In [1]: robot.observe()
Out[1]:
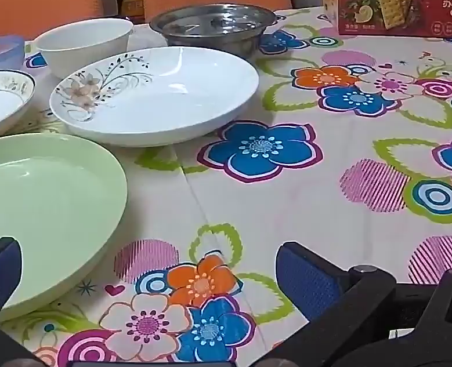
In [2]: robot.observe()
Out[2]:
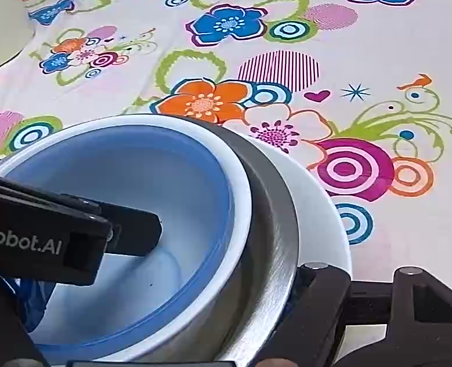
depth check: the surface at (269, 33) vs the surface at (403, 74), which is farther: the surface at (269, 33)
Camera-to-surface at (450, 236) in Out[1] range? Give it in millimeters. 240 mm
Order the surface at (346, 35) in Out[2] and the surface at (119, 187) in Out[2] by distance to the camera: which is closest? the surface at (119, 187) in Out[2]
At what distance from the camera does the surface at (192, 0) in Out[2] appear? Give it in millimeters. 449 mm
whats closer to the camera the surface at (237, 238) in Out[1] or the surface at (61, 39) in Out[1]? the surface at (237, 238) in Out[1]
